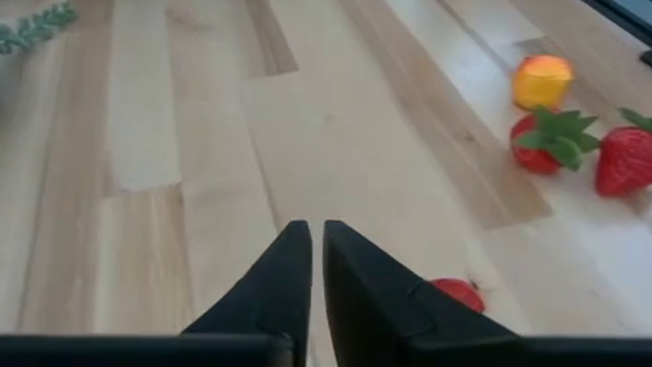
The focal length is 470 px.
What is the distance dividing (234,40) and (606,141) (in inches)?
9.68

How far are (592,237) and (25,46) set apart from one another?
39.6cm

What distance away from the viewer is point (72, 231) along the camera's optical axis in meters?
0.227

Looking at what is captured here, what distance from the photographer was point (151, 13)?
370 millimetres

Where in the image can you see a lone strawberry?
[457, 294]

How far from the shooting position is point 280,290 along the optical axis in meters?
0.070

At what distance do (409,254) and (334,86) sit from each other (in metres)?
0.130

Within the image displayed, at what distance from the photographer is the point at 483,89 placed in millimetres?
300

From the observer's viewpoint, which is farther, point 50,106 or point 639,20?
point 639,20

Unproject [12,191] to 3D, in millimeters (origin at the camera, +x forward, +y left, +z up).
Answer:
(244, 177, -5)

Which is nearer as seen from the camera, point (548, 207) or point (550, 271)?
point (550, 271)

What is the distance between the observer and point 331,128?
0.277 m

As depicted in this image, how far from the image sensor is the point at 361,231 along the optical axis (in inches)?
9.01

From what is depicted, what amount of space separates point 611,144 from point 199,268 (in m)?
0.205

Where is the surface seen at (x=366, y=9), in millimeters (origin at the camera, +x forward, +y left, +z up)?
(368, -31, 139)

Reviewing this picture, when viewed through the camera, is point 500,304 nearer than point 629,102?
Yes

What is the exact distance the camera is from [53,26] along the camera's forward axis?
1.159 feet

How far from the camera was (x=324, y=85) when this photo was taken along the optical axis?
30.4 centimetres
